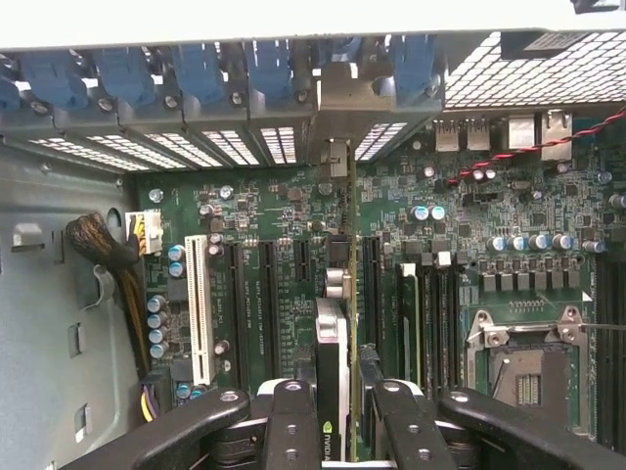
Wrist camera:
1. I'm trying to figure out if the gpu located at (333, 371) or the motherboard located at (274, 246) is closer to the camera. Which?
gpu
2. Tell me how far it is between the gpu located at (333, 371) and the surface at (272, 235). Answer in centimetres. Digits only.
11.2
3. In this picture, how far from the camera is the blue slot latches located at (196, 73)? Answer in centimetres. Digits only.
10.6
